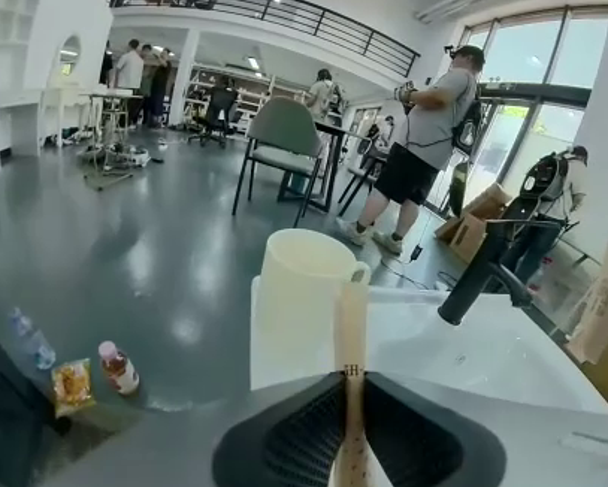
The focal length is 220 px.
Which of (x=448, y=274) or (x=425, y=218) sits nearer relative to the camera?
(x=448, y=274)

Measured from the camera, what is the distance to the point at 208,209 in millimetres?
1584

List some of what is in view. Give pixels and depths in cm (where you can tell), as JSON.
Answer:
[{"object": "cream cup", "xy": [306, 312], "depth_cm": 19.3}, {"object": "slim tan paper-wrapped toothbrush", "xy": [351, 336]}]

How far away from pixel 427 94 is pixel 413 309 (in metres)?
1.469

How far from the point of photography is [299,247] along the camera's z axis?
0.742 feet

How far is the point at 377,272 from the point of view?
4.510ft

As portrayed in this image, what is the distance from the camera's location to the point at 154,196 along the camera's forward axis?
1.585 m

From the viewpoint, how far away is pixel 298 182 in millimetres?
2506

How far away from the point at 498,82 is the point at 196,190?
4.776m

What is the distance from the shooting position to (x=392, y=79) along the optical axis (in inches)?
190.78

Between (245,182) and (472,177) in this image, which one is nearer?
(245,182)

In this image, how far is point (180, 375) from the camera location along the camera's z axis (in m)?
0.601

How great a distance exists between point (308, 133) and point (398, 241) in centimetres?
107.6

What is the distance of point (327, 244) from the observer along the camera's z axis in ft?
0.755

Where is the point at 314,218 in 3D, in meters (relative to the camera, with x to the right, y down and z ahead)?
(0.084, -0.209, 1.904)

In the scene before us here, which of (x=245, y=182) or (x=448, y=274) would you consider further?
(x=245, y=182)

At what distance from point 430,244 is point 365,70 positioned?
4.995 metres

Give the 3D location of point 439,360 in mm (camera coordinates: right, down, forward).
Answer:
(192, 171, 261)
